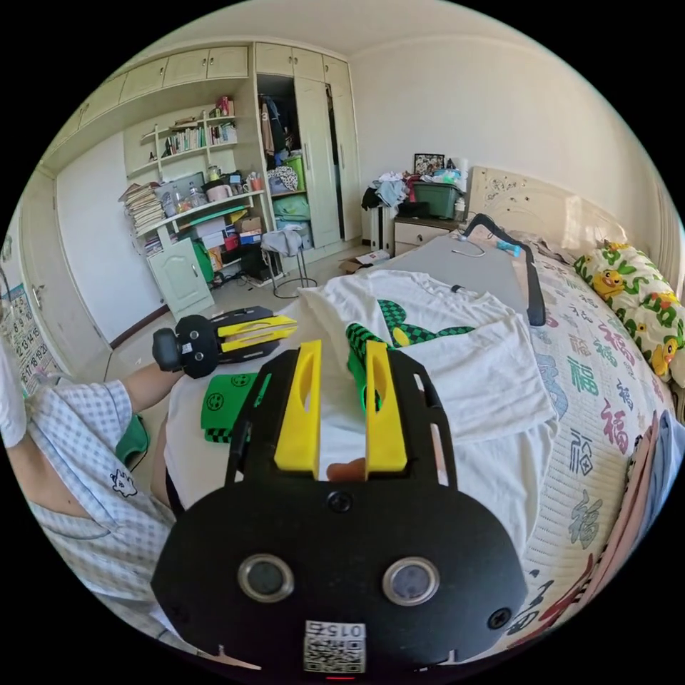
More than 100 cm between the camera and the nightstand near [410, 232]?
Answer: yes
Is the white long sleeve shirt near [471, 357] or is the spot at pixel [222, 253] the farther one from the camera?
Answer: the spot at pixel [222, 253]
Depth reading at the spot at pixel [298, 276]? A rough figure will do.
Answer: 221 cm
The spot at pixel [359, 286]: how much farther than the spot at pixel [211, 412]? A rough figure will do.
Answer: 34 cm
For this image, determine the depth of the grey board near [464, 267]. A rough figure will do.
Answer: 73 cm
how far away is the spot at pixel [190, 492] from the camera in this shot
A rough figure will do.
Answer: 18 cm
